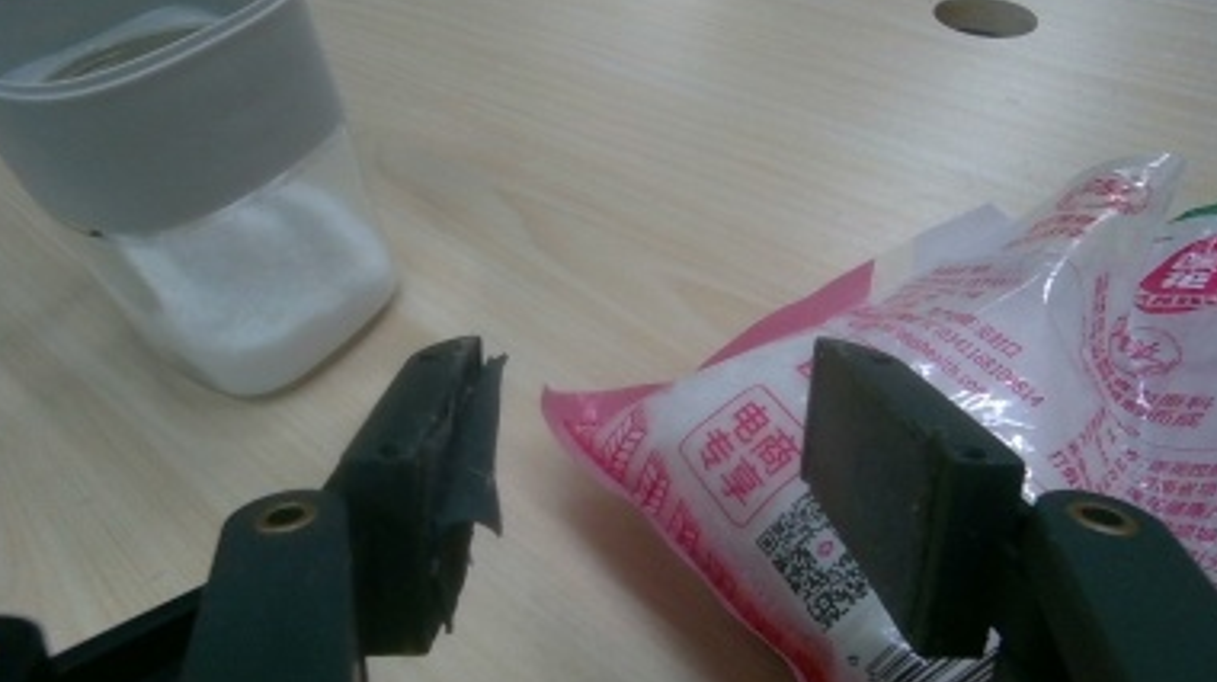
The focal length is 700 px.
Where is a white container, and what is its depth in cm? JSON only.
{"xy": [132, 68], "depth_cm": 14.3}
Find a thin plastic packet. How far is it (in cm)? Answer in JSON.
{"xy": [1074, 328], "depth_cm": 14.0}
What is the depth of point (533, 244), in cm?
25.9
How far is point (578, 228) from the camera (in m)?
0.263
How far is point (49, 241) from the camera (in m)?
0.279
